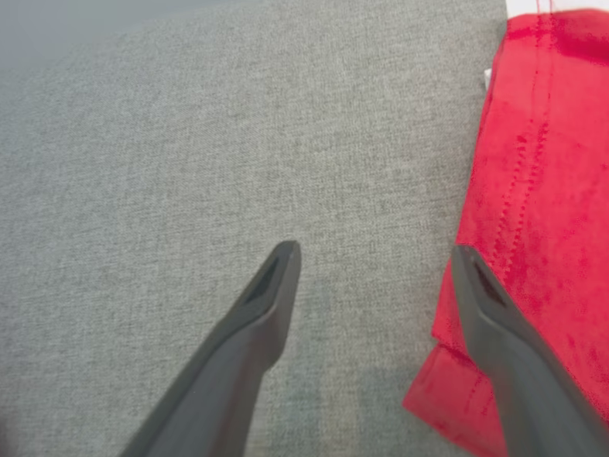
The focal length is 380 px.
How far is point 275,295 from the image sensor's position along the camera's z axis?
0.09 m

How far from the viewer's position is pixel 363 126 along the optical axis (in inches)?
6.09

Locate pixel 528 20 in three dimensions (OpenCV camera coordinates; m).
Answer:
(0.086, -0.082, 0.135)

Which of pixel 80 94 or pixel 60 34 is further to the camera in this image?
pixel 60 34

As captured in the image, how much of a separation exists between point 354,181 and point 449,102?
0.05 meters

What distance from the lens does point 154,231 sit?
163mm

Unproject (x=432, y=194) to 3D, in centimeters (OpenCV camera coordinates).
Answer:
(4.7, -1.2, 13.4)

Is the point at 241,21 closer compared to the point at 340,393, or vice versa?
the point at 340,393

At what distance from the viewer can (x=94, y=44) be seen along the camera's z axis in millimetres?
239

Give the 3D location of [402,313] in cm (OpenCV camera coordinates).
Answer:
(3.2, 2.8, 12.1)

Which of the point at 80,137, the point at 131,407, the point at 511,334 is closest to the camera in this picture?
the point at 511,334

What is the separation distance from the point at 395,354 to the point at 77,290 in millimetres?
129

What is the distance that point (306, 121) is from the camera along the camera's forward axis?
0.537 ft

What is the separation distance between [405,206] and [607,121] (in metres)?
0.07

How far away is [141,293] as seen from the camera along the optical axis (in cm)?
15.4

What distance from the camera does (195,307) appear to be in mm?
144

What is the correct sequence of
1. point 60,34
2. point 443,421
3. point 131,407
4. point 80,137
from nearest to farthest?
point 443,421
point 131,407
point 80,137
point 60,34

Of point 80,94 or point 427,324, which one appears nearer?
point 427,324

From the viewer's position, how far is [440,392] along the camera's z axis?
0.11 m

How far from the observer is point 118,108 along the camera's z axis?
7.99 inches

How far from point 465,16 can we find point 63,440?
0.781 ft

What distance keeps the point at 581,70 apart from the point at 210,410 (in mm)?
155

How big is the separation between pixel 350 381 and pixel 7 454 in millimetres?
130
